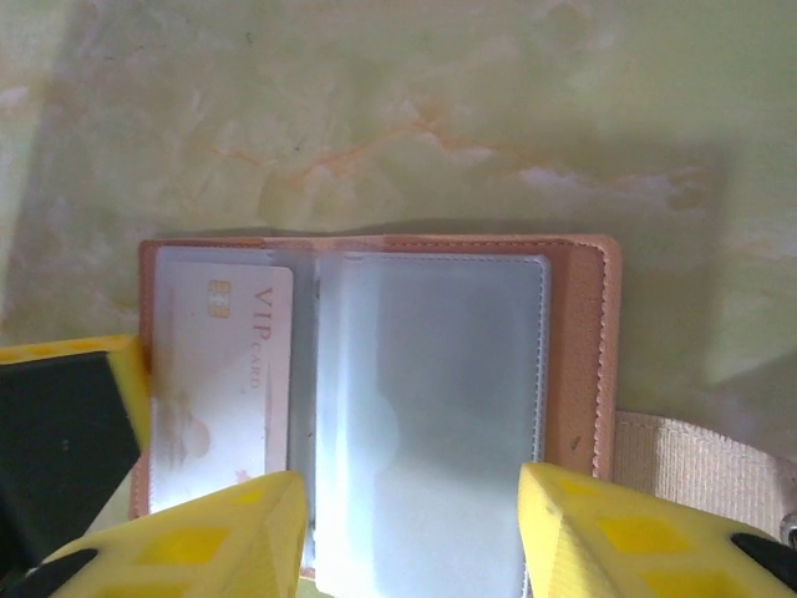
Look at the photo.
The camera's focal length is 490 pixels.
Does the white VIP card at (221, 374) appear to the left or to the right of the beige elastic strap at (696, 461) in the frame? left
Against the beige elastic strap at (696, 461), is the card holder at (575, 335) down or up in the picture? up
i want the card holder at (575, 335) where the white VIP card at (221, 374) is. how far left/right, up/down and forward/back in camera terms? left 100 mm, down 15 mm, forward 37 mm
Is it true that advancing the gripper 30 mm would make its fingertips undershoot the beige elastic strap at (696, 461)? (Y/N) N
